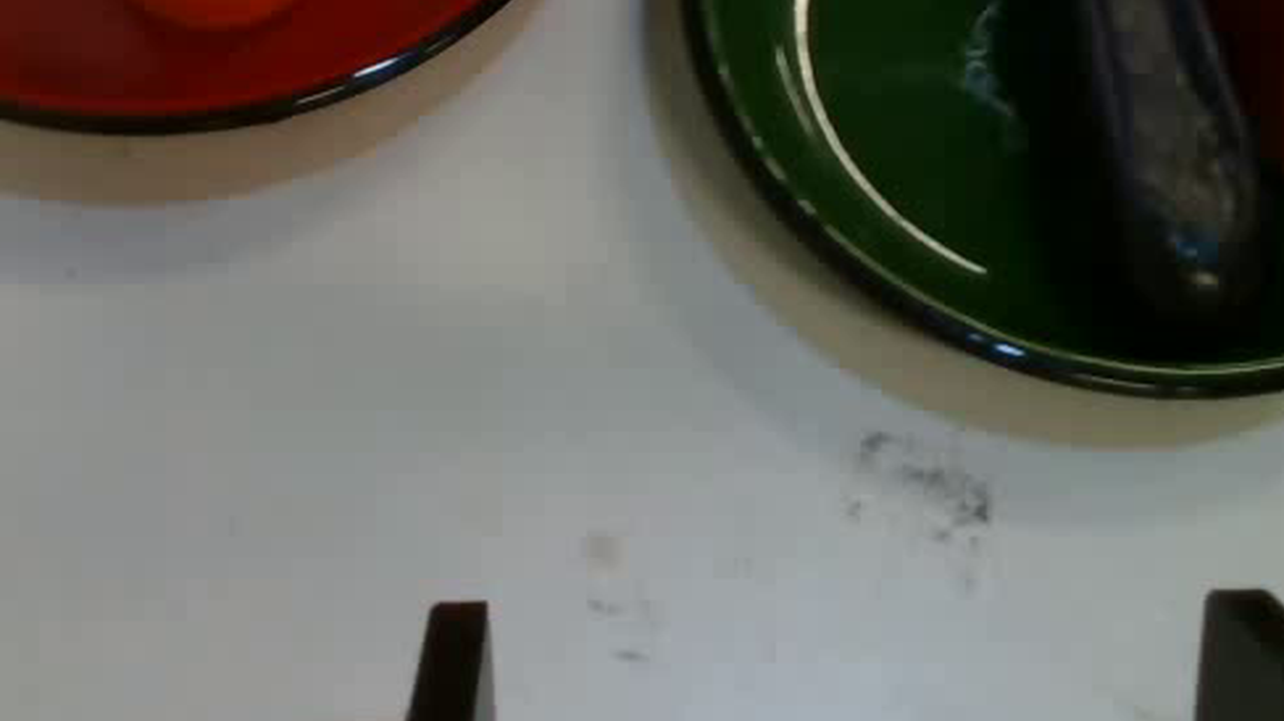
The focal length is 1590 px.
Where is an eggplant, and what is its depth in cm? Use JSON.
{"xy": [1180, 172], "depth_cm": 38.0}
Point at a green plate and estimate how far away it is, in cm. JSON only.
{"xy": [880, 64], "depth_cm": 43.1}
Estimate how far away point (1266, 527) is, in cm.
39.0
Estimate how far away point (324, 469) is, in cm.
38.8
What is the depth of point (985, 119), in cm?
42.6
